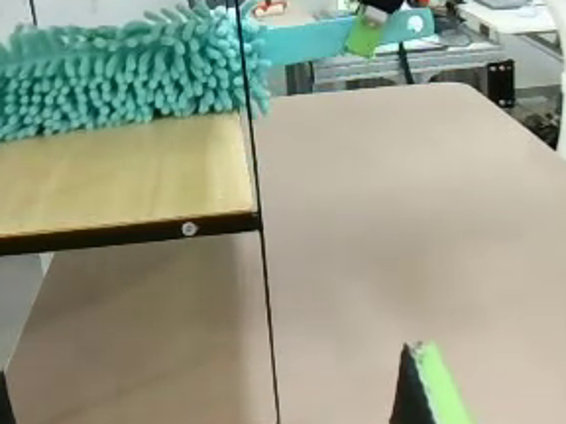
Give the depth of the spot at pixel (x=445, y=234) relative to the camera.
683 mm

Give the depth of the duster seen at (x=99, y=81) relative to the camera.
520 mm

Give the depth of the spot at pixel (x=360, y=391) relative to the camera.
480 mm

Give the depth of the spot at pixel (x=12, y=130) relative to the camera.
517 mm

